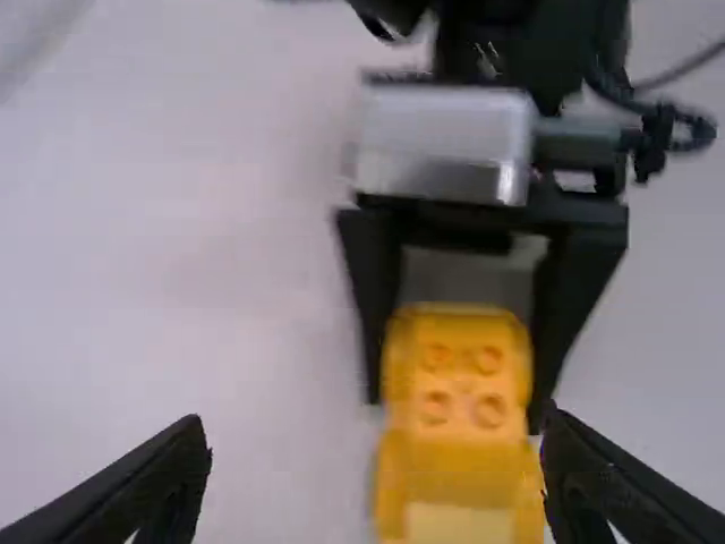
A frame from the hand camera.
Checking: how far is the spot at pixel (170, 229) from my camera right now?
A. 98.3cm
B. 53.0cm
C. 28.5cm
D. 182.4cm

C

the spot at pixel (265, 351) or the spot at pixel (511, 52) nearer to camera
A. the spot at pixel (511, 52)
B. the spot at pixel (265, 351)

A

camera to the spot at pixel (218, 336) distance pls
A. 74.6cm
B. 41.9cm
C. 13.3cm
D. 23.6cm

D

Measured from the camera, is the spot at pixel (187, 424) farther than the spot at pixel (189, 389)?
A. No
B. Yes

A

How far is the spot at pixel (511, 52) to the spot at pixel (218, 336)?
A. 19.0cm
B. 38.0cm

A

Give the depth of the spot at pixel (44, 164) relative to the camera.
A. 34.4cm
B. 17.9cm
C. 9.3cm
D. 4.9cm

A

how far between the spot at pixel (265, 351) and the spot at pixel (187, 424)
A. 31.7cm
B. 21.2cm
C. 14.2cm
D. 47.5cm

C

